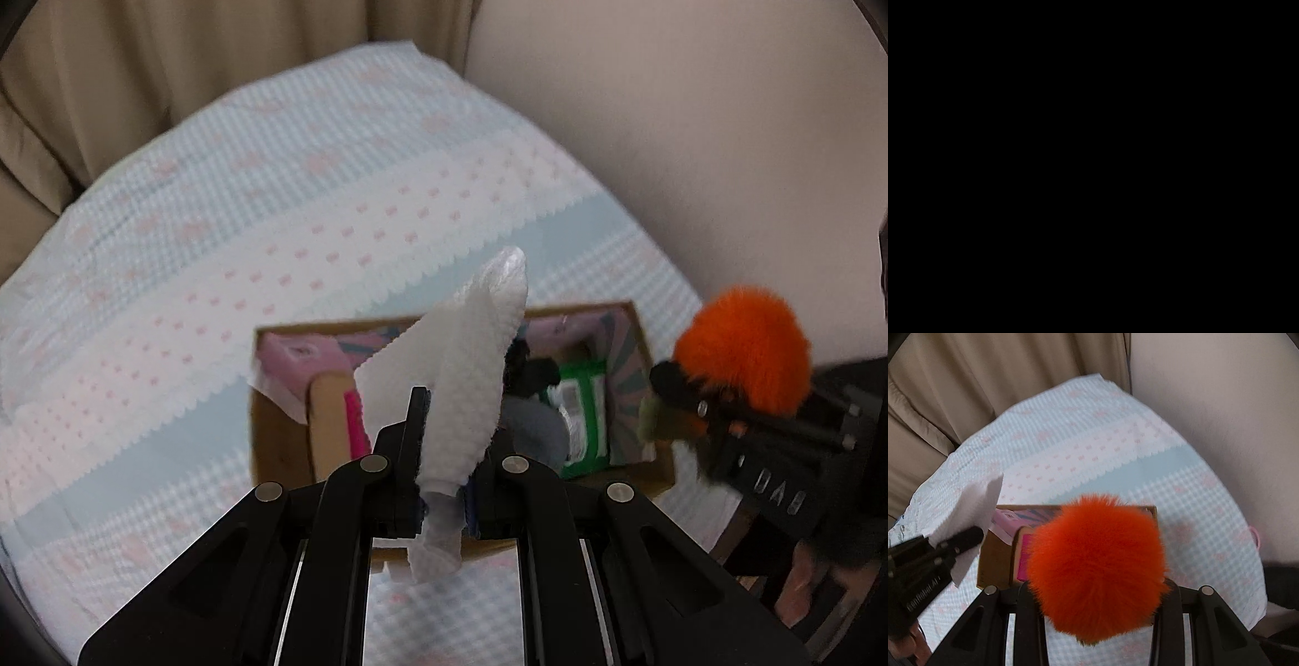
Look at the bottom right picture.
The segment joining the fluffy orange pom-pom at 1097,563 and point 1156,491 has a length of 31.5 cm.
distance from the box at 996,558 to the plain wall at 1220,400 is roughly 69.0 cm
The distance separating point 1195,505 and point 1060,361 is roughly 77.4 cm.
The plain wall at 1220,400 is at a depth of 31.1 cm.
